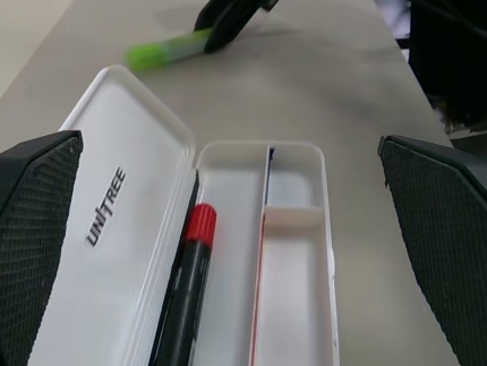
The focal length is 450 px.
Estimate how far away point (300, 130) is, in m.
0.344
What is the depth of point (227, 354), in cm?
21.7
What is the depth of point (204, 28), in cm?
46.1
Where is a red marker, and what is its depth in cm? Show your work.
Position in the image: (194, 245)
Opposite edges: (169, 294), (202, 302)
Size in the image = √((202 − 169)² + (302 − 294)²) = 34 px
Actual size ≈ 1.8 cm
Distance from the camera = focal length × actual size ÷ size in the image = 450 × 1.8 ÷ 34 = 23.8 cm
